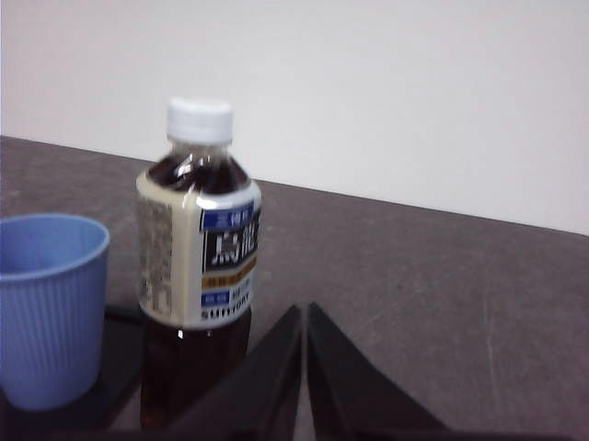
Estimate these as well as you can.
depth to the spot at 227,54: 66.0 cm
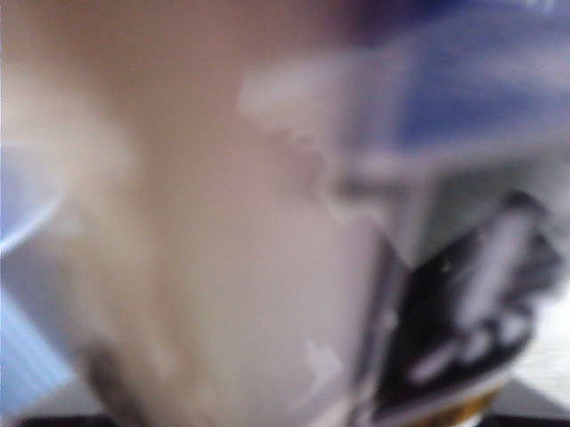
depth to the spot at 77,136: 12.9 cm
